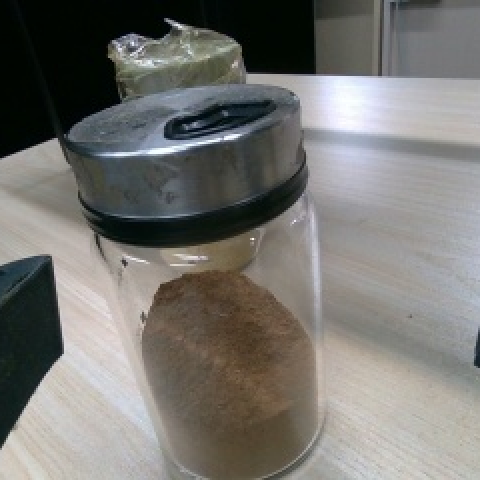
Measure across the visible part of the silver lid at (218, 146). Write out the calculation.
Physical size ~ 4.9 cm
Endpoints: (75, 170), (301, 133)
Size in pixels = sqrt((301 - 75)**2 + (170 - 133)**2) = 229 px
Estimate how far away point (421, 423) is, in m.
0.14
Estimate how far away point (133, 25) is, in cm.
105.4
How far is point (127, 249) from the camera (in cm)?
9.4
